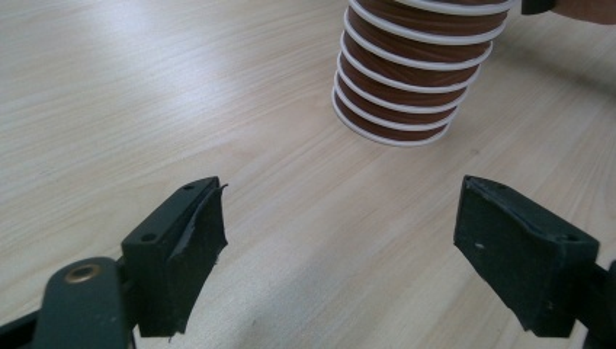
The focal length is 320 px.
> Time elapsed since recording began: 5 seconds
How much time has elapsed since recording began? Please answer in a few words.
5 seconds
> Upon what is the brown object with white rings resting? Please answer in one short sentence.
It is resting on a pale surface with a wood-grain pattern.
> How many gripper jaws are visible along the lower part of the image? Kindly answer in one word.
Two
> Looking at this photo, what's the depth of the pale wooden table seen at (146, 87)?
About 23.0 centimeters.
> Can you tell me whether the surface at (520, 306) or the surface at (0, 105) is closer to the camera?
The surface at (520, 306).
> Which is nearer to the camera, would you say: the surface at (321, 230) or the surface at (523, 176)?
The surface at (321, 230).
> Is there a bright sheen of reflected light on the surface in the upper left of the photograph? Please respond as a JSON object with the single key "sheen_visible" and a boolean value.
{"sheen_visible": true}
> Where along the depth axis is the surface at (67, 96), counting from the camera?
About 21.8 centimeters.
